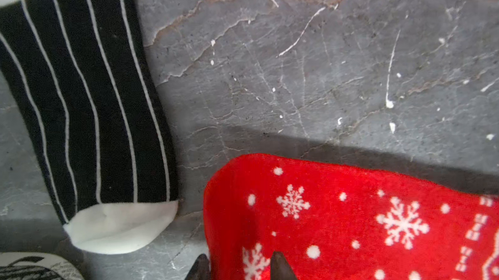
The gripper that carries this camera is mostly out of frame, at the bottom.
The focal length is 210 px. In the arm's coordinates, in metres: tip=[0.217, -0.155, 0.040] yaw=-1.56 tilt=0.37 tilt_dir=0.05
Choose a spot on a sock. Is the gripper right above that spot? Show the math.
Sock: pixel (410, 255)
Going straight down, the gripper lands at: (239, 253)
Offset right in the picture ≈ 0.091 m
Offset up in the picture ≈ -0.005 m
Picture right, in the arm's axes = (cos(yaw), sin(yaw)) = (cos(-1.56), sin(-1.56)) = (0.011, -1.000)
Picture up, in the arm's axes = (-sin(yaw), cos(yaw)) = (1.000, 0.011)
Move = offset right × picture right + offset up × picture up = 0.091 × (0.011, -1.000) + (-0.005) × (1.000, 0.011) = (-0.004, -0.091) m
Target = tip + move = (0.217, -0.155) + (-0.004, -0.091) = (0.213, -0.246) m
Distance to move = √((-0.004)² + (-0.091)²) = 0.091 m
Lined up (within 0.02 m)? 0.091 ≥ 0.02, so no
